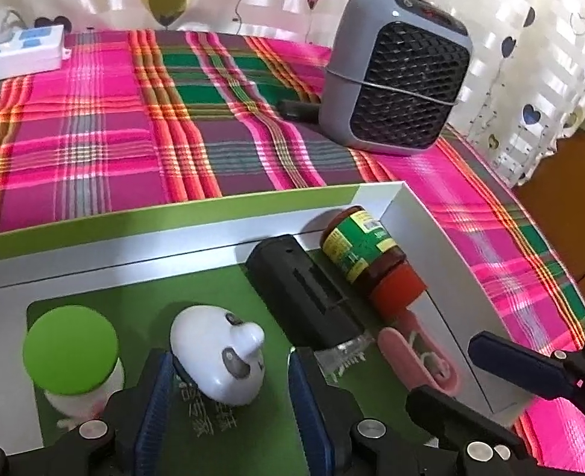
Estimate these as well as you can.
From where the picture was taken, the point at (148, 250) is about 16 centimeters away.
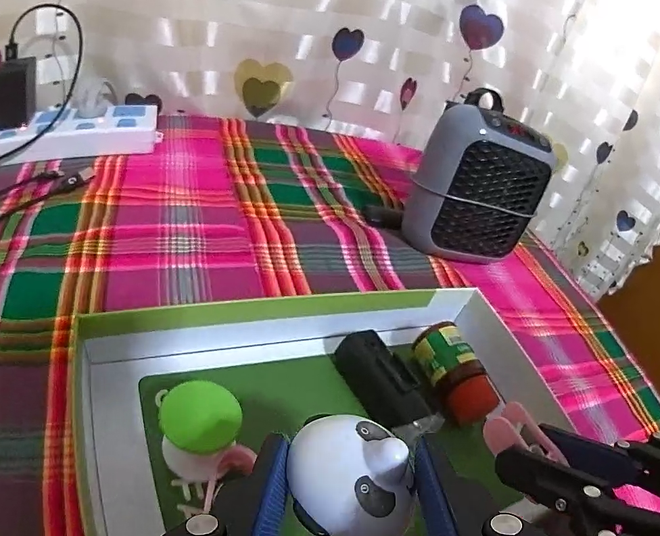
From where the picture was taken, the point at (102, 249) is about 24 centimeters away.
